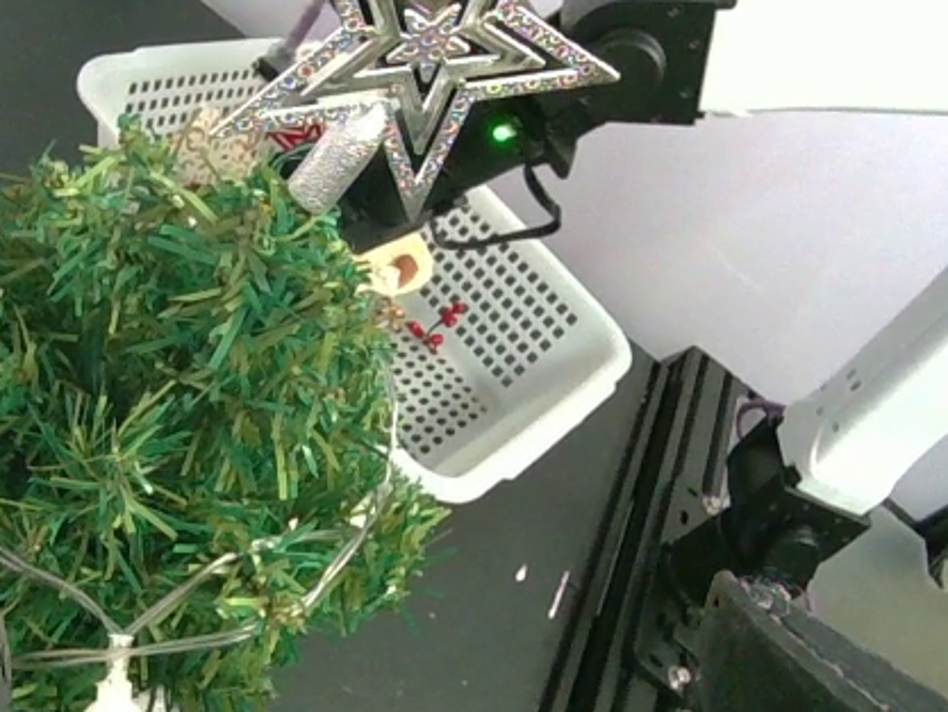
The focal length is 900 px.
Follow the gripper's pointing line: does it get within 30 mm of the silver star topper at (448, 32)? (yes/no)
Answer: No.
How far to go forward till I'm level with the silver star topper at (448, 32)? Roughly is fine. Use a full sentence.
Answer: In the pointing direction, the distance still to close between the jaws and the silver star topper at (448, 32) is 120 mm.
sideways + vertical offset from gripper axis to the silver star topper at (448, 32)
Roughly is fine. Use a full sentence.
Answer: To center the silver star topper at (448, 32) on the tool axis, the gripper moves 17 mm right and 46 mm up.
